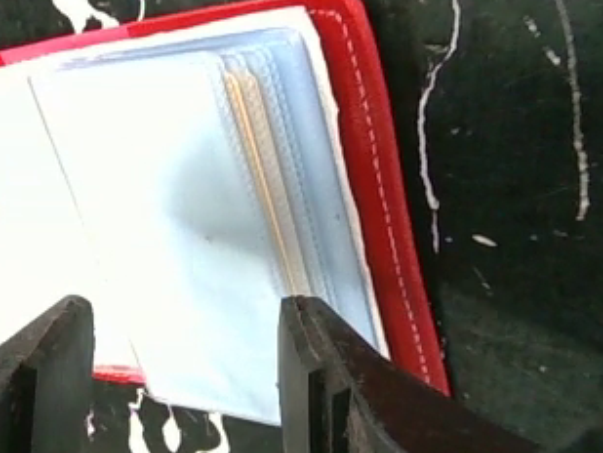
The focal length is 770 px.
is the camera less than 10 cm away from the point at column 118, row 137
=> No
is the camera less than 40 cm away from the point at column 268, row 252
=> Yes
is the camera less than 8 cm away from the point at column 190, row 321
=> No
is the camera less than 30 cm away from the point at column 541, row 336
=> Yes
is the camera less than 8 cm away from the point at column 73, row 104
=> No
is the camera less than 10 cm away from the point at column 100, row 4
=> No
